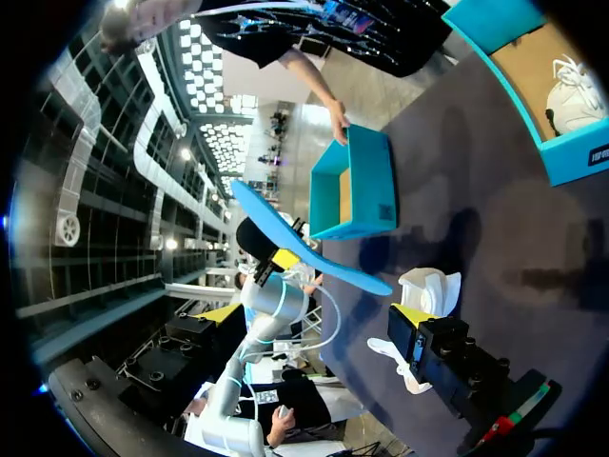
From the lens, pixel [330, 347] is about 88.2 centimeters away.
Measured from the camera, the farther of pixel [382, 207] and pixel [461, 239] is pixel [382, 207].
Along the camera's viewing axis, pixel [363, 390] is 55.6 centimeters out.
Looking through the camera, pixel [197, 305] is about 612.2 centimeters away.
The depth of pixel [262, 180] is 711.5 centimeters.
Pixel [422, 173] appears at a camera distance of 41.8 centimeters.
